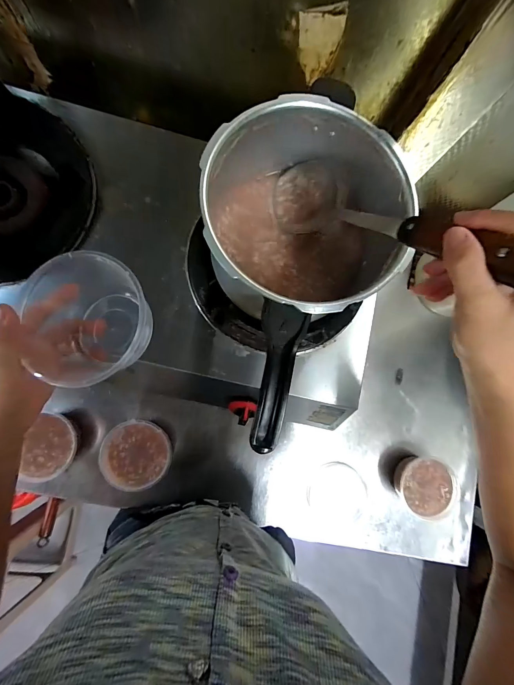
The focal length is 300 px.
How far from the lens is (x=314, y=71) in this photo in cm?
41.6

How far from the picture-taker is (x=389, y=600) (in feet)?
4.209

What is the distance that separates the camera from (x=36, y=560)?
1.174m

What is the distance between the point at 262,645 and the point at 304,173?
493mm

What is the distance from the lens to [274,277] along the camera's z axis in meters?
0.413

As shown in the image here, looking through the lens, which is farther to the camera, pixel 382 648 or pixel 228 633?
pixel 382 648

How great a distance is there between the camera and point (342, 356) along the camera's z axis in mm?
501

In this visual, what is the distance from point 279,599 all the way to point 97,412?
1.495ft

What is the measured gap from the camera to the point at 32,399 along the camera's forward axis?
0.923 ft

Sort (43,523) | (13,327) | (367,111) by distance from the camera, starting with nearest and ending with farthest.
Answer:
(13,327) < (367,111) < (43,523)

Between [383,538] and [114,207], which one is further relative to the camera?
[383,538]

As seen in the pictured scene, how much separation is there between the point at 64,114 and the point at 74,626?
2.132 feet

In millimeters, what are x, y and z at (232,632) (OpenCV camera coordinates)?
(-17, 205, 211)

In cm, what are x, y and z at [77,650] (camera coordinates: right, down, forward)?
(-10.8, 18.6, 18.0)

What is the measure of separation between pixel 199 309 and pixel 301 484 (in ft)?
1.308

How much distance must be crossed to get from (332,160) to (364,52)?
14.6 centimetres

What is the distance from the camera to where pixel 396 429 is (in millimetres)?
632

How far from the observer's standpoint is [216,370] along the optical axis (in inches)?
19.03

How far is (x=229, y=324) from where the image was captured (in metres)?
0.464

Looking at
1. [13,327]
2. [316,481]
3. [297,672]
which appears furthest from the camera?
[316,481]

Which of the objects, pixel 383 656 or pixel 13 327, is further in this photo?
pixel 383 656

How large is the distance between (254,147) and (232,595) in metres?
0.461

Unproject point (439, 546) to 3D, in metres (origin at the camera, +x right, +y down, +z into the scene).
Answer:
(0.372, 0.416, 0.607)
